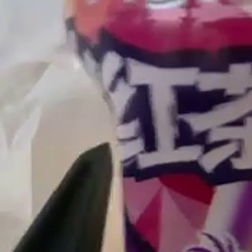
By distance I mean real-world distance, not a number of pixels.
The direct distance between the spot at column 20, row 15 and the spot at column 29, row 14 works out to 0.003 m.
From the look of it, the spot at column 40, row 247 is 0.091 m from the camera.
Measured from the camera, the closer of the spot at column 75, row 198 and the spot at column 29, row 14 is the spot at column 75, row 198.
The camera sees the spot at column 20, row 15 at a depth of 0.147 m.
